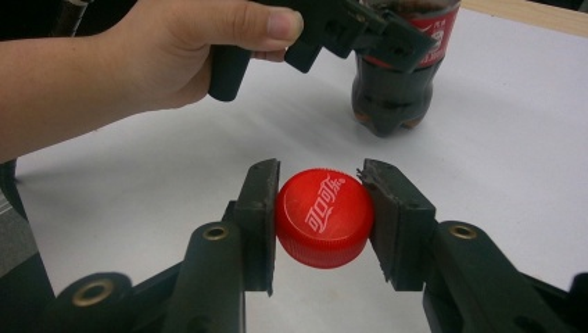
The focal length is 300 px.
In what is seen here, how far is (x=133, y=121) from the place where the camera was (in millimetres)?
316

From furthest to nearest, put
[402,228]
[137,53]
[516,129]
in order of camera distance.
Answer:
1. [516,129]
2. [137,53]
3. [402,228]

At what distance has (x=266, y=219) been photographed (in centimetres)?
7.3

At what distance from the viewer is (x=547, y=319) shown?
4.6 cm

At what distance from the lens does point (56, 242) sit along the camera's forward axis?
0.774 ft

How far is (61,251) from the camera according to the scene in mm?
230

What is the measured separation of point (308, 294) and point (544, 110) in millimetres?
247

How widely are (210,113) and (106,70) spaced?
0.439 feet

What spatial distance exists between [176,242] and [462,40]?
34.9 cm

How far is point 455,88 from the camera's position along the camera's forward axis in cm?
28.3

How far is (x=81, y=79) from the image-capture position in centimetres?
18.3

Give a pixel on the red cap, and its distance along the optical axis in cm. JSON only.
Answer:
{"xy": [323, 215], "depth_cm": 8.4}

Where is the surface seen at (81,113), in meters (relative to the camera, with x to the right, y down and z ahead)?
(-0.140, -0.035, 0.197)

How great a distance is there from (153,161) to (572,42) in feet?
1.395

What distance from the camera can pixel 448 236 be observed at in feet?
0.219

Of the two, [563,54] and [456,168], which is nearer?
[456,168]

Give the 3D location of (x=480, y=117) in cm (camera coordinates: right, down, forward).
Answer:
(16.0, -4.2, 25.7)

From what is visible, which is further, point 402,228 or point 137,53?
point 137,53
